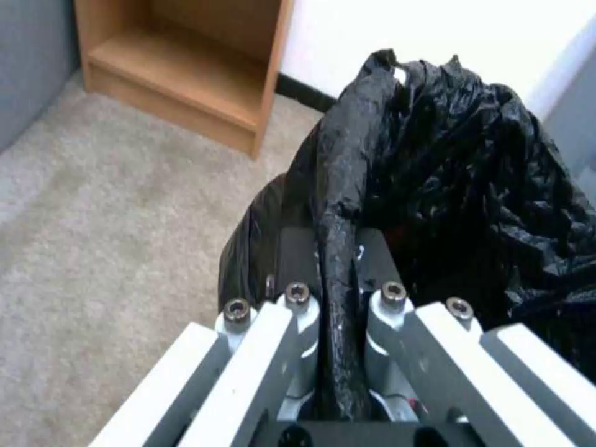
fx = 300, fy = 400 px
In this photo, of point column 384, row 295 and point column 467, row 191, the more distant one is point column 467, row 191.
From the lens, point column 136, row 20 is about 76.9 centimeters away.
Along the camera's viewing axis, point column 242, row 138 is 70.1 centimeters out.
